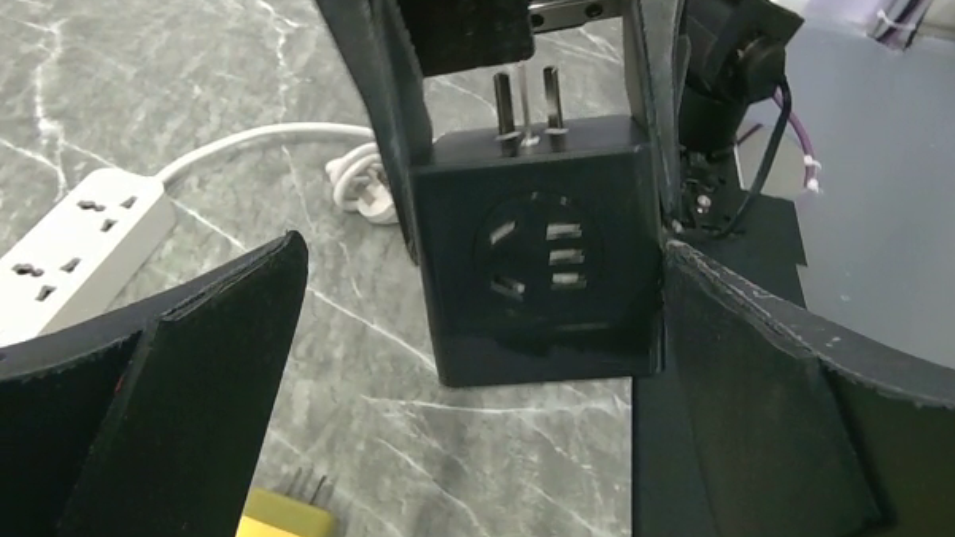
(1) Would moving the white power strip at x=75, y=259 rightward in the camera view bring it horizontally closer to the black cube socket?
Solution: yes
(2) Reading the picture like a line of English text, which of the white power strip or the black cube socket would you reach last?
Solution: the black cube socket
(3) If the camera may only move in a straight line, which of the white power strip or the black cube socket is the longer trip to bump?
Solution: the white power strip
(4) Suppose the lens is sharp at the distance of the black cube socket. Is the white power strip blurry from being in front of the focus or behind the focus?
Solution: behind the focus
